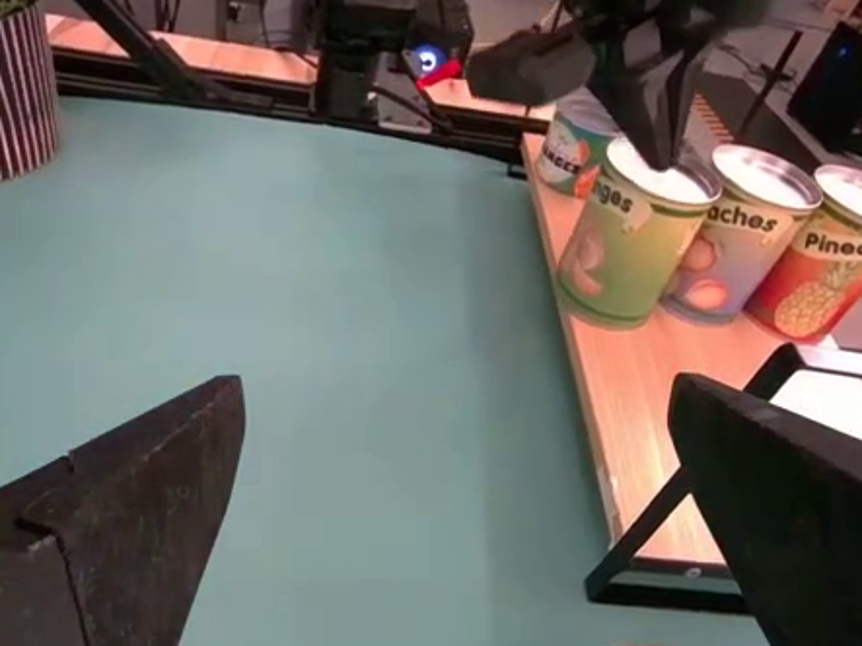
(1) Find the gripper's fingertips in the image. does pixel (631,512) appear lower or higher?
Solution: lower
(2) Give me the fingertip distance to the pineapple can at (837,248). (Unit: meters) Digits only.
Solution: 0.374
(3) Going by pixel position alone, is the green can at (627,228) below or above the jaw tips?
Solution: above
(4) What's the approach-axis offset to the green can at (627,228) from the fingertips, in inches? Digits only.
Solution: 10.4
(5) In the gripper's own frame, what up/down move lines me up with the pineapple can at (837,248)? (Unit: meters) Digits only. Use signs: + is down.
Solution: +0.047
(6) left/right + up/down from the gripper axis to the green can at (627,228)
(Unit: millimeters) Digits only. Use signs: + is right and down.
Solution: (+115, +33)
